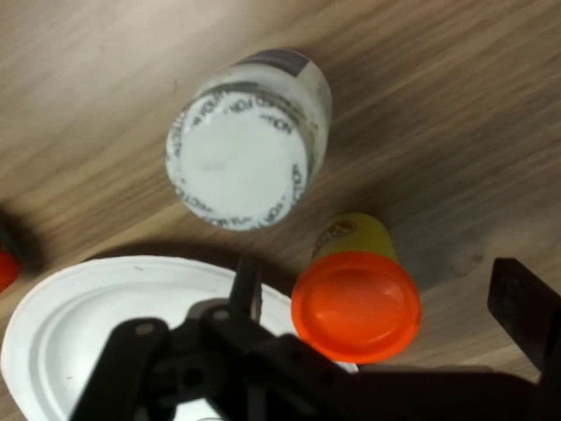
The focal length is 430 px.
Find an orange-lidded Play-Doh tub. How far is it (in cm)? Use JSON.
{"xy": [356, 307], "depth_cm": 17.0}
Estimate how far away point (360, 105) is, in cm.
18.7
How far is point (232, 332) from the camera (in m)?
0.107
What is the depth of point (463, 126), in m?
0.186
